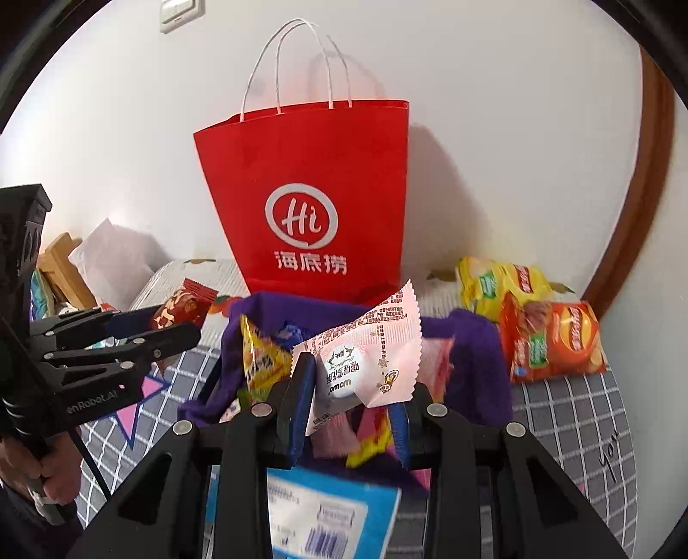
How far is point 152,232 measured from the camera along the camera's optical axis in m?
0.466

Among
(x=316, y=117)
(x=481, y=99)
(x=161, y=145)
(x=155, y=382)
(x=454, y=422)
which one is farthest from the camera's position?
(x=161, y=145)

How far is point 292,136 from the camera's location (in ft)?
0.696

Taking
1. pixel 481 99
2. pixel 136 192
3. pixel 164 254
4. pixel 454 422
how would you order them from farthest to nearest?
pixel 164 254
pixel 136 192
pixel 481 99
pixel 454 422

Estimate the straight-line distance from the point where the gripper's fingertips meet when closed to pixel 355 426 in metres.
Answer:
0.156

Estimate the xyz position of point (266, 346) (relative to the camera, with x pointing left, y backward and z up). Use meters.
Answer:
(0.092, -0.281, -0.060)

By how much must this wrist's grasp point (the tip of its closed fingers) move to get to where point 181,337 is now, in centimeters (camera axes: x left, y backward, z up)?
(10.7, -1.2, 0.8)

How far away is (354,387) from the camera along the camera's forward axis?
0.303 ft

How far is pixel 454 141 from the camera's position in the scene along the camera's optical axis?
0.301 meters

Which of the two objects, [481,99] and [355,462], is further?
[481,99]

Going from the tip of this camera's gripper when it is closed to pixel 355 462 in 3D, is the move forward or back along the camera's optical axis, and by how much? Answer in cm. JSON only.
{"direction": "forward", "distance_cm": 7.9}

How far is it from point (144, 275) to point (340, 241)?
49.1 cm

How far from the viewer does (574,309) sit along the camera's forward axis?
0.874 ft

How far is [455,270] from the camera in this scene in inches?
16.08

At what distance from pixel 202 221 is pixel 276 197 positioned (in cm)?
27.2

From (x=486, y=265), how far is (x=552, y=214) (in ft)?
0.556

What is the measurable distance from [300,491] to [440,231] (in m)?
0.397

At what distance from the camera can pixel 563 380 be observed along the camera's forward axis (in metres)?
0.262

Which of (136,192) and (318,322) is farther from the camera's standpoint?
(136,192)

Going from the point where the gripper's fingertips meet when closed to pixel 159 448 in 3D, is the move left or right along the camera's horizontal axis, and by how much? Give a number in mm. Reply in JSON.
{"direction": "left", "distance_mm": 53}

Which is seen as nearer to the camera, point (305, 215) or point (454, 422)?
point (454, 422)

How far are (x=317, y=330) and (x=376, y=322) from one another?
246 mm

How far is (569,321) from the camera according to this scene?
26.0cm

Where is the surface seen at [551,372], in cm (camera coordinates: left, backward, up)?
(-26.0, -25.5, -10.3)

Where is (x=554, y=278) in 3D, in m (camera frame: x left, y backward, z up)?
(-0.421, -0.424, 0.028)

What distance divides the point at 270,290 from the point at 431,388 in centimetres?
26.0

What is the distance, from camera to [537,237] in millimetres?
374
